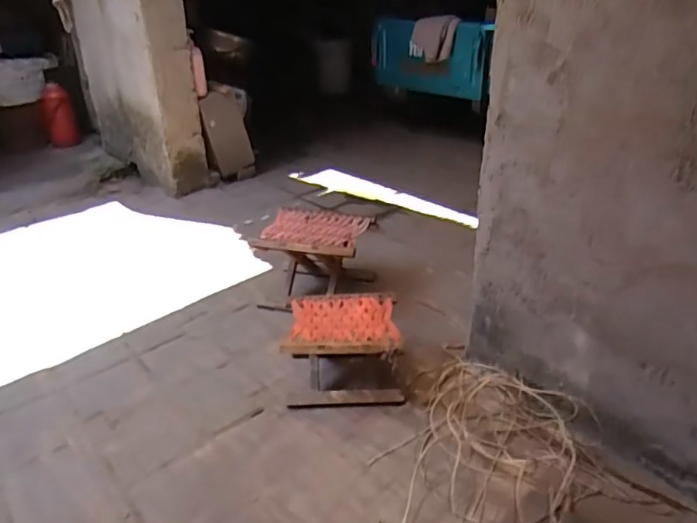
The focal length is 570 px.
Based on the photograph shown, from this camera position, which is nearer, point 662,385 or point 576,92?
point 576,92

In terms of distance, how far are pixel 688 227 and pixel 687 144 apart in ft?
0.459

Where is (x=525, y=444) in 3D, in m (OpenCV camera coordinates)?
(0.396, 0.413, 1.304)

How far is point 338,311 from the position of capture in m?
1.429

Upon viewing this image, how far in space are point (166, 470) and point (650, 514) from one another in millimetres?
989

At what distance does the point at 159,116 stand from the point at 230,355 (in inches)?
56.02

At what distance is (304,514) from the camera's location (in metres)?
1.094

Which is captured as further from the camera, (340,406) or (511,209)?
(340,406)

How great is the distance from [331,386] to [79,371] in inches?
27.79

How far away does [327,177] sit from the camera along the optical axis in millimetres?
2847

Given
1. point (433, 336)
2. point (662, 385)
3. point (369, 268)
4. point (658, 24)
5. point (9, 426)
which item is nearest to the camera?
point (658, 24)

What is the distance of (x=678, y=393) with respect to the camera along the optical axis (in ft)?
3.682

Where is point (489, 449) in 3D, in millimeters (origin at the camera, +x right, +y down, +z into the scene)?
(308, 412, 1264)

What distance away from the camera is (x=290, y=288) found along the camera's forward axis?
179.8 cm

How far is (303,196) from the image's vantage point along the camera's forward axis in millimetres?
2724

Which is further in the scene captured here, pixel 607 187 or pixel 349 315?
pixel 349 315

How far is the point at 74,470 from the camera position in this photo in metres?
1.212

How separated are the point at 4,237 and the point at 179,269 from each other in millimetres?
815

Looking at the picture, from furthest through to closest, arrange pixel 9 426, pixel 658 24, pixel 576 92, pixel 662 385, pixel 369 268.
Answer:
pixel 369 268 > pixel 9 426 > pixel 662 385 > pixel 576 92 > pixel 658 24

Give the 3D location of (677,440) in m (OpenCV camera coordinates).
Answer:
(0.647, 0.354, 1.162)

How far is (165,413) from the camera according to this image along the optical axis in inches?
53.61

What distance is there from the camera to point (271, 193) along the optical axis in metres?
2.708

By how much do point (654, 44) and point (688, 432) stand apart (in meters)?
0.727
